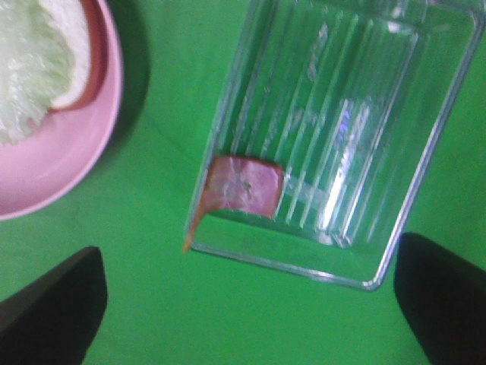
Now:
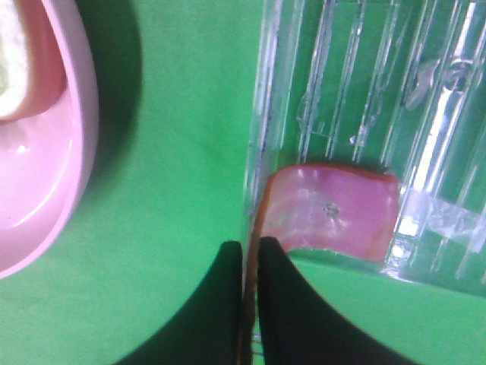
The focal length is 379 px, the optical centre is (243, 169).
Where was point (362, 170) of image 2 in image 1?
[265, 162]
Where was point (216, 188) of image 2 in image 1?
[179, 170]
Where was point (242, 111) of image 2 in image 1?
[201, 123]
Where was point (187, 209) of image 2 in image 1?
[157, 183]
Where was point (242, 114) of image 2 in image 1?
[201, 125]
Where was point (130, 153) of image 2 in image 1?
[127, 142]
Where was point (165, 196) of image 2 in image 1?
[144, 173]
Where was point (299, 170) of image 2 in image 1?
[230, 158]
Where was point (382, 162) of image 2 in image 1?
[275, 159]
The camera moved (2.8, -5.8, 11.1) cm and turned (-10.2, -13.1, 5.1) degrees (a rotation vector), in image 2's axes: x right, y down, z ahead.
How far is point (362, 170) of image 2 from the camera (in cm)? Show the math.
In image 1: (265, 162)
Lens distortion: small
Without the rotation = (265, 162) rotated by (10.2, 13.1, -5.1) degrees = (352, 86)
Parallax in y = 86 - 170 = -84 px
Pixels from centre = 86 - 169 = -83 px
Depth = (focal length · move down - pixels from centre · move ahead) / parallax = (379 · (-5.8) - (-83) · 11.1) / (-84) = (-2198.2 - (-921.3)) / (-84) = -1276.9 / (-84) = 15.2 cm
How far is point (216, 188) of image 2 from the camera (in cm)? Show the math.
In image 1: (179, 170)
Lens distortion: small
Without the rotation = (179, 170) rotated by (10.2, 13.1, -5.1) degrees = (263, 104)
Parallax in y = 104 - 188 = -84 px
Pixels from centre = 104 - 169 = -65 px
Depth = (focal length · move down - pixels from centre · move ahead) / parallax = (379 · (-5.8) - (-65) · 11.1) / (-84) = (-2198.2 - (-721.5)) / (-84) = -1476.7 / (-84) = 17.6 cm
